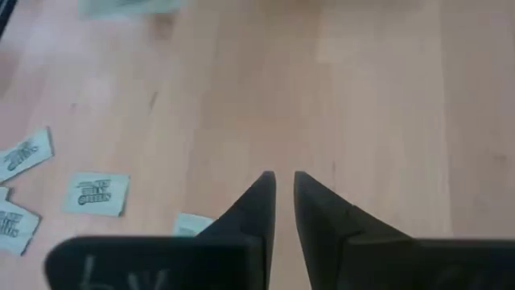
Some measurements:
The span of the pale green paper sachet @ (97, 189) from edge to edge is 3.4 cm.
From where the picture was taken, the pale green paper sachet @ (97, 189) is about 22.7 cm away.
